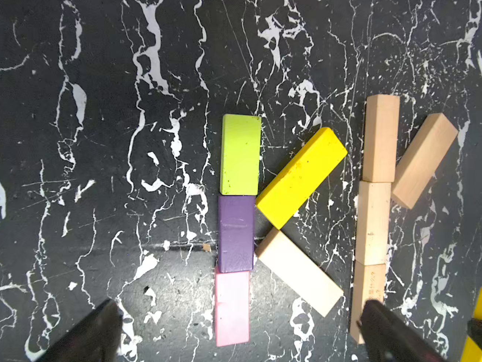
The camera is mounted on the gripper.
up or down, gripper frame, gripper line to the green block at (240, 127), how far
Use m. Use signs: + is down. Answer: -0.030
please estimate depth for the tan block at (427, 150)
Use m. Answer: 0.243
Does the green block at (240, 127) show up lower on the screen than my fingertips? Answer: no
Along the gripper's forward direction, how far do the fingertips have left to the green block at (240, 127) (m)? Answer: 0.130
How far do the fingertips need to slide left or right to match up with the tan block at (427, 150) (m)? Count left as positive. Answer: -0.180
